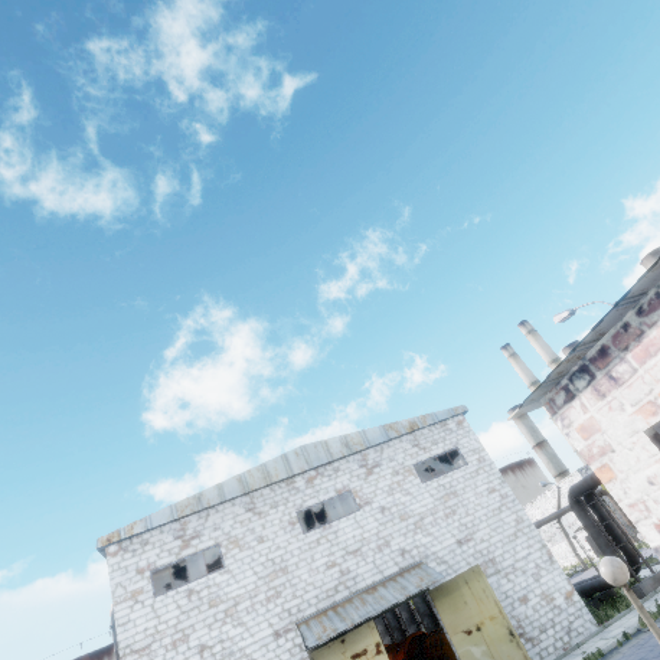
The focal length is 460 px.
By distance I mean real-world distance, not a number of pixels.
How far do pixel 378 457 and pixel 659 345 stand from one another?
70.4 ft

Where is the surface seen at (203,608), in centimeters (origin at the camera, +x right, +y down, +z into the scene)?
(-503, 1115, 1888)

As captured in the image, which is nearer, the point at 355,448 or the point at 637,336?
the point at 637,336

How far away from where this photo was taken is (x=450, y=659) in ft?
79.4

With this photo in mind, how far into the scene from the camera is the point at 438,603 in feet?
65.6

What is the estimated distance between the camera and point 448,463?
28250 mm

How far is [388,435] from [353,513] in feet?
14.3

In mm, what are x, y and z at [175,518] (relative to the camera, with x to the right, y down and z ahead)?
(-6742, 8204, 20482)

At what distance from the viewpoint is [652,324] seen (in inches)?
133

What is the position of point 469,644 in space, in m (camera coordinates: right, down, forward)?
(5.62, 12.69, 18.93)

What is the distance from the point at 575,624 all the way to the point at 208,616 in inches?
620

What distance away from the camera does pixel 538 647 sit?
775 inches

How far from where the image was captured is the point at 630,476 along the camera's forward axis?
3872 millimetres

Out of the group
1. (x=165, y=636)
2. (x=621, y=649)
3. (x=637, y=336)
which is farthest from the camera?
(x=165, y=636)

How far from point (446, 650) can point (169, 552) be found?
15398mm

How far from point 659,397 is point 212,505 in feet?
67.4

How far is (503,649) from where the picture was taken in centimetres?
1815

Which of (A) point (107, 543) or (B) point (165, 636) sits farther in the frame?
(A) point (107, 543)

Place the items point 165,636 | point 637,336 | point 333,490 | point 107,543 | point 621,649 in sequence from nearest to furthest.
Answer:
point 637,336 → point 621,649 → point 165,636 → point 107,543 → point 333,490

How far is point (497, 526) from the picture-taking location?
22.6 metres

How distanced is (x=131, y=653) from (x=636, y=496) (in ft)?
66.0

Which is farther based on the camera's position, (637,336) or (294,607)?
(294,607)

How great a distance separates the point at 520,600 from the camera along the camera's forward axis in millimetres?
20709
